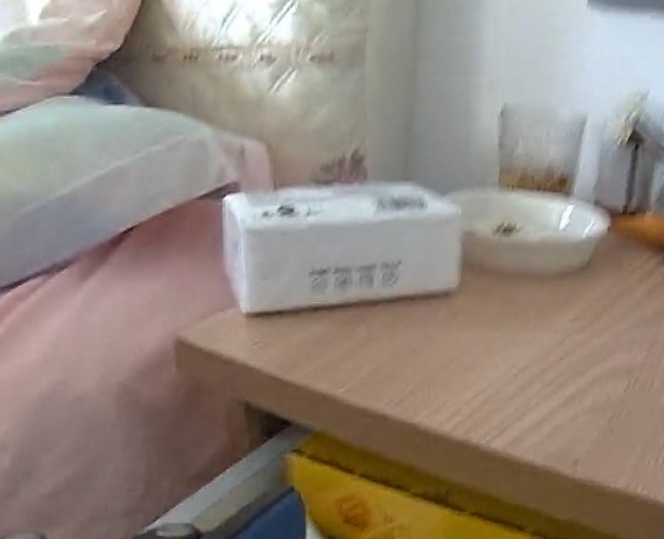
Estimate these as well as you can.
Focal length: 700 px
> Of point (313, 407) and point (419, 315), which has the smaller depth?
point (313, 407)
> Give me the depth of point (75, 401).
approx. 438 mm
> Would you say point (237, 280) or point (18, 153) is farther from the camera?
point (18, 153)
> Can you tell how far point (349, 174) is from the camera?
approx. 709 mm
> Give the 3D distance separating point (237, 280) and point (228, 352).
approx. 62 mm
